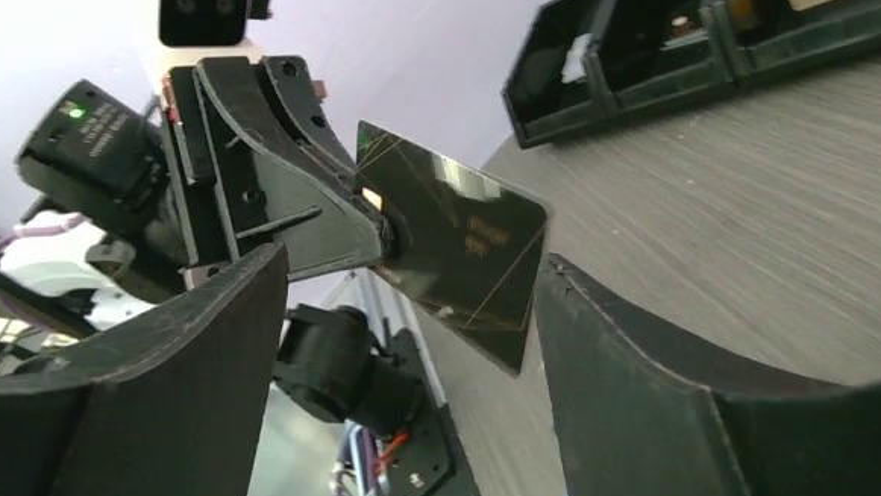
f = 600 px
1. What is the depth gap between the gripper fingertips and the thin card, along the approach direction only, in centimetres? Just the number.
1.5
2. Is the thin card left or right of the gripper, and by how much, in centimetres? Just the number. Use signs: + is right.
1.7
